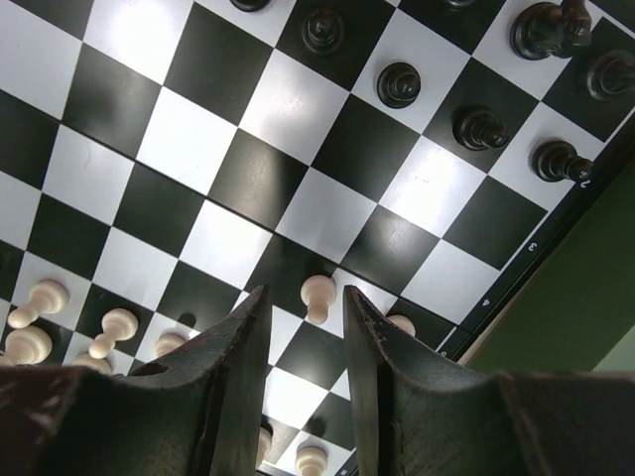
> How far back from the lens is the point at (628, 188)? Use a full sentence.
From the viewpoint of this photo, the point at (628, 188) is 15.0 cm away.
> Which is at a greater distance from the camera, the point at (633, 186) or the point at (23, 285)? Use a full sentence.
Of the point at (633, 186) and the point at (23, 285), the one with the larger depth is the point at (23, 285).
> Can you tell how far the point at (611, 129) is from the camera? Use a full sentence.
The z-distance from the camera to the point at (611, 129) is 14.6 cm.
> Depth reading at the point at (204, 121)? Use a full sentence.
The estimated depth of the point at (204, 121) from the camera is 15.0 cm.
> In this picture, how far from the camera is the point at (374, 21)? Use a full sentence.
From where the picture was taken, the point at (374, 21) is about 13.5 cm away.
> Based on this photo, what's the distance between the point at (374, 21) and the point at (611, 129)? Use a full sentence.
Going straight from the point at (374, 21) to the point at (611, 129) covers 9.8 cm.
